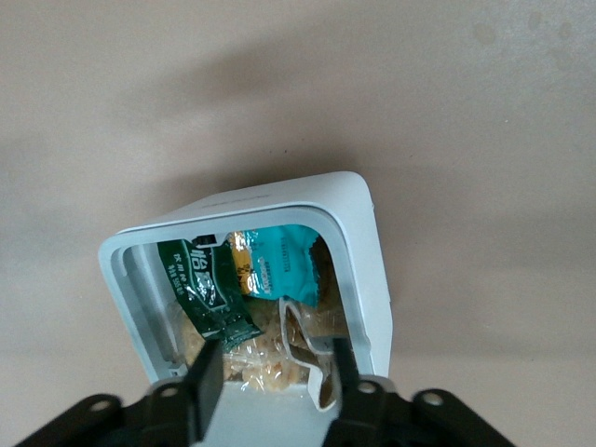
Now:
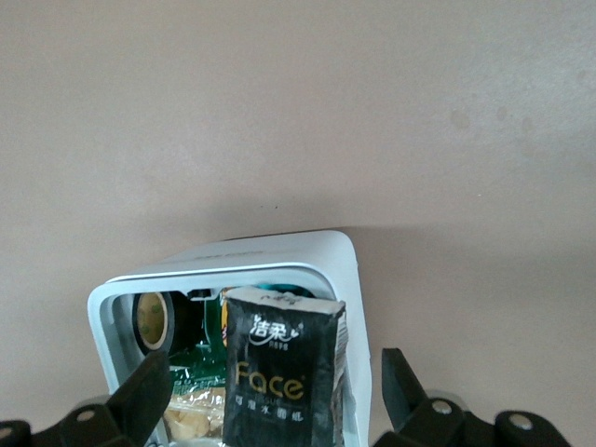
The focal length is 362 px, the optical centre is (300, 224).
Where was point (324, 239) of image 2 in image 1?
[336, 180]
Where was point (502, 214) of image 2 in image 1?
[532, 141]
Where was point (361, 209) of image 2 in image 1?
[375, 147]
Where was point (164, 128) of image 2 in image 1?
[163, 75]
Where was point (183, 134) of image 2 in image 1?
[184, 80]
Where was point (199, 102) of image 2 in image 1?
[196, 43]
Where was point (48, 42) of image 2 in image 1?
out of view
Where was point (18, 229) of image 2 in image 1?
[38, 193]
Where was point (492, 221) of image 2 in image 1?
[521, 149]
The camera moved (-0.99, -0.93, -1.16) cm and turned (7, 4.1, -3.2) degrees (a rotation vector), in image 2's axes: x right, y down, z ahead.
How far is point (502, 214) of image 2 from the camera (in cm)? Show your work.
Same point in image 1: (532, 141)
Lens distortion: small
With the camera's turn undone = (532, 141) rotated by (-7, -4.1, 3.2) degrees = (496, 200)
Shift in y = 200 - 214 = -14 px
Pixels from centre = 200 - 224 = -24 px
Depth = (focal length * move down - pixels from centre * move ahead) / shift = (362 * (-0.93) - (-24) * (-1.16)) / (-14) = (-336.66 - 27.84) / (-14) = -364.5 / (-14) = 26.0 cm
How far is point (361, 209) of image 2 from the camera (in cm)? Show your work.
Same point in image 1: (375, 147)
Lens distortion: small
With the camera's turn undone = (375, 147) rotated by (-7, -4.1, 3.2) degrees = (350, 196)
Shift in y = 196 - 209 = -13 px
Pixels from centre = 196 - 224 = -28 px
Depth = (focal length * move down - pixels from centre * move ahead) / shift = (362 * (-0.93) - (-28) * (-1.16)) / (-13) = (-336.66 - 32.48) / (-13) = -369.14 / (-13) = 28.4 cm
